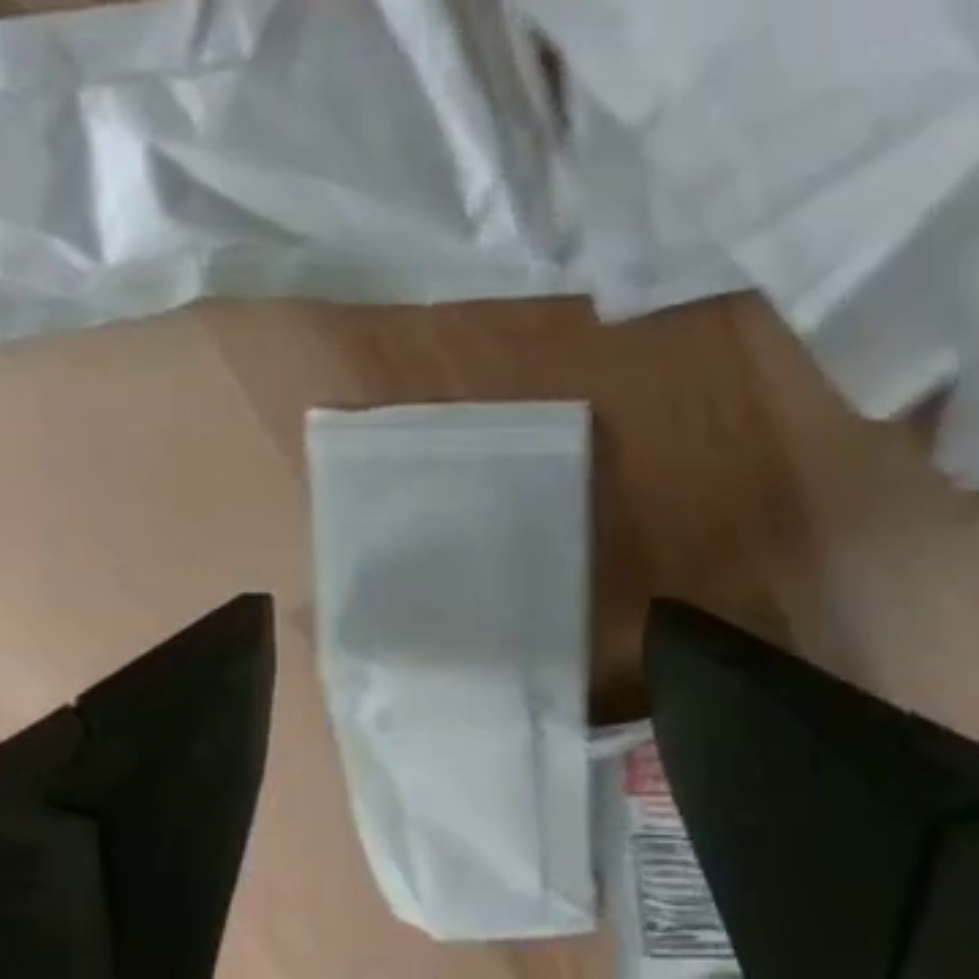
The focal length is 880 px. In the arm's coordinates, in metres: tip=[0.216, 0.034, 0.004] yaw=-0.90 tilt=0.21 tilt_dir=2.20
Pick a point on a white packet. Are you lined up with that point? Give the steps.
White packet: pixel (447, 479)
Going straight down, the gripper lands at: (486, 619)
Error right in the image ≈ -0.006 m
Error up in the image ≈ 0.019 m
Image right, in the arm's axes = (cos(yaw), sin(yaw)) = (cos(-0.90), sin(-0.90)) = (0.622, -0.783)
Image up, in the arm's axes = (-sin(yaw), cos(yaw)) = (0.783, 0.622)
Move = error right × image right + error up × image up = -0.006 × (0.622, -0.783) + 0.019 × (0.783, 0.622) = (0.011, 0.017) m
New position = tip + move = (0.216, 0.034) + (0.011, 0.017) = (0.227, 0.051) m
Length of the move = √(0.011² + 0.017²) = 0.02025 m
Lined up (within 0.02 m)? 0.02025 ≥ 0.02, so no
